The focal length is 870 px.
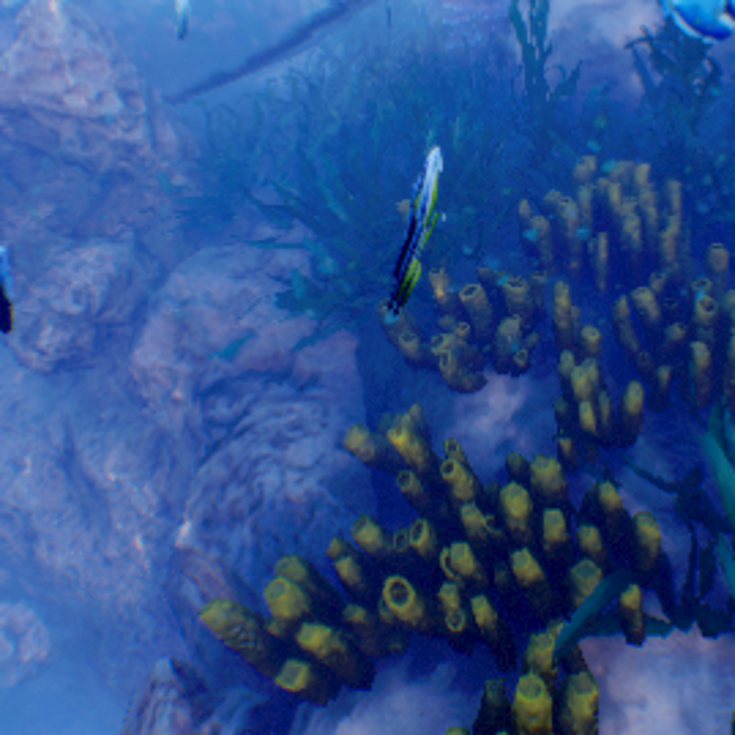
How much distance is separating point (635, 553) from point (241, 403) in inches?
152

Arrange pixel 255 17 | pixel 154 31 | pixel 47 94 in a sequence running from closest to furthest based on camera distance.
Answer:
pixel 47 94, pixel 154 31, pixel 255 17

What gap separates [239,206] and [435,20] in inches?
248

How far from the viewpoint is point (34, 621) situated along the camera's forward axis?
37.1ft

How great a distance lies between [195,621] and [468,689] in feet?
8.93

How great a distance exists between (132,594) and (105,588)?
343 millimetres

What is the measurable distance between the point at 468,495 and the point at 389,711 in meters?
1.05

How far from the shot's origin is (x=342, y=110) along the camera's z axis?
11003mm

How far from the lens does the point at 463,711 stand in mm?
4226

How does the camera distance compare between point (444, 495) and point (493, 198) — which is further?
point (493, 198)

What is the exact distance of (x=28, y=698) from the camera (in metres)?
13.7

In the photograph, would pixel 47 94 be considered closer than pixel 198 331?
No

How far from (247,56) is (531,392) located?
6022mm

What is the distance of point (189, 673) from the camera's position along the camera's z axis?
18.1 feet

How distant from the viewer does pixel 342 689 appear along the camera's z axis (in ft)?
15.5

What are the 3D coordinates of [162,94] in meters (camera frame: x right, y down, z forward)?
(-2.40, -3.31, 10.49)

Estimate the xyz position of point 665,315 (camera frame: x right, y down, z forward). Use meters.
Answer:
(1.96, -0.35, 5.52)

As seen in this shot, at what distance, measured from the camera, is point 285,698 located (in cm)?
521

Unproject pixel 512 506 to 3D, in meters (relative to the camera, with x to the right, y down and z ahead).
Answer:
(0.71, 0.63, 4.20)

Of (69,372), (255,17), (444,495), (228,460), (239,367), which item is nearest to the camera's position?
(444,495)

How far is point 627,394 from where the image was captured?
15.4 ft

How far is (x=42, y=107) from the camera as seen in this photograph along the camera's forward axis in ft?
29.8

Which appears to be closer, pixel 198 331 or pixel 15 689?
pixel 198 331
